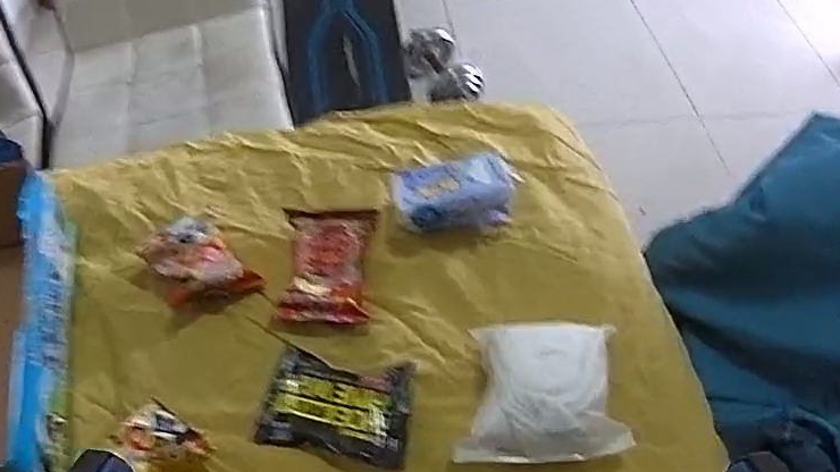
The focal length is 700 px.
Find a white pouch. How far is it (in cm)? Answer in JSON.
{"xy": [544, 395], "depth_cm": 47.5}
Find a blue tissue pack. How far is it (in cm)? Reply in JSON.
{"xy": [451, 193], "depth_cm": 57.9}
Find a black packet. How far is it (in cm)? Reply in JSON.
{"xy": [334, 409], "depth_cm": 50.9}
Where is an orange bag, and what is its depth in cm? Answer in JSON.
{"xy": [198, 261], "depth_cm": 54.3}
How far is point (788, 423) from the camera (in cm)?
59.1
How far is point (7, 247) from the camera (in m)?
0.570
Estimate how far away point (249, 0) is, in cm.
121.3
